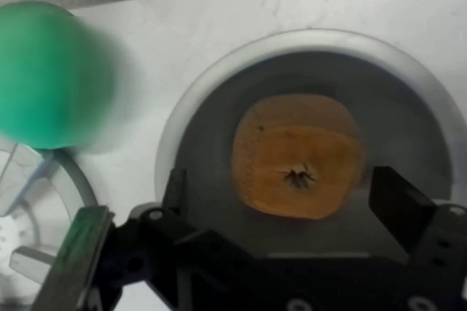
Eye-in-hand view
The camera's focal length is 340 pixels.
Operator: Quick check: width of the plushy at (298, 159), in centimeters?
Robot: 6.8 centimeters.
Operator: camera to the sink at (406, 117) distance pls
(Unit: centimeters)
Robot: 16.9 centimeters.
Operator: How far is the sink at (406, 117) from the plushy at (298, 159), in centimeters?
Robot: 5.8 centimeters.
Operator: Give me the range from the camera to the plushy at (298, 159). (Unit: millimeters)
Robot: 170 millimeters.
